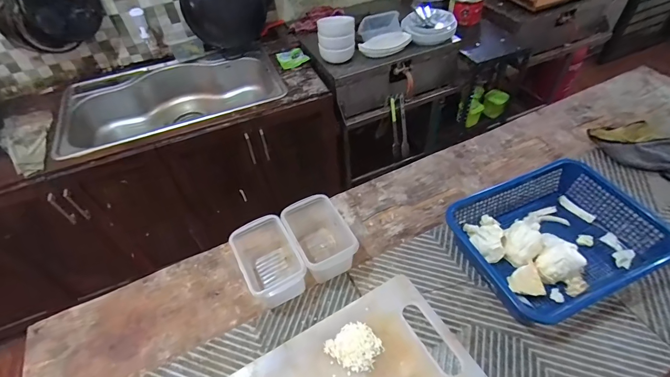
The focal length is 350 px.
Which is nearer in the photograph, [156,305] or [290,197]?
[156,305]

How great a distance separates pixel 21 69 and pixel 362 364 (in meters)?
1.71

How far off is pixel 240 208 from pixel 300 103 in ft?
1.80

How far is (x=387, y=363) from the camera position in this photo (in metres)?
0.58

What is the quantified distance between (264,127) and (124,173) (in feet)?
1.74

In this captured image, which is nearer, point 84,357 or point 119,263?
point 84,357

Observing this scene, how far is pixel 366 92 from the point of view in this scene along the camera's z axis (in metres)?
1.39

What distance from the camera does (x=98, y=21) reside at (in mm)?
1321

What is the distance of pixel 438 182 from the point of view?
83.7cm

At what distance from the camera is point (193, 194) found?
4.696ft

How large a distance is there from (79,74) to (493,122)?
6.395 ft

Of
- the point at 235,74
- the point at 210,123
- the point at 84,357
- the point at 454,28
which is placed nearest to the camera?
the point at 84,357

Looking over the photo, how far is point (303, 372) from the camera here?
0.58 m

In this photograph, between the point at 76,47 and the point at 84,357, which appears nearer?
the point at 84,357

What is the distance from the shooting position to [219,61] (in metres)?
1.54

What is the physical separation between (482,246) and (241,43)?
1301 millimetres

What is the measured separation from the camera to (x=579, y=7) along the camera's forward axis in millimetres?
1384

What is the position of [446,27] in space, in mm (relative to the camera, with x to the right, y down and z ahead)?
(447, -646, 1390)

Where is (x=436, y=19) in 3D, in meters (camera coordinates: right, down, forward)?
(0.411, -0.685, 1.406)

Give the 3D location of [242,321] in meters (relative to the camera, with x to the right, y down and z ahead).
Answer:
(-0.173, 0.249, 0.654)

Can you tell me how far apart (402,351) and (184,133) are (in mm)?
995

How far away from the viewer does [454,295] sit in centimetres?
65.7

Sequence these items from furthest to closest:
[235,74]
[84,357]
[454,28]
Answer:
[235,74], [454,28], [84,357]
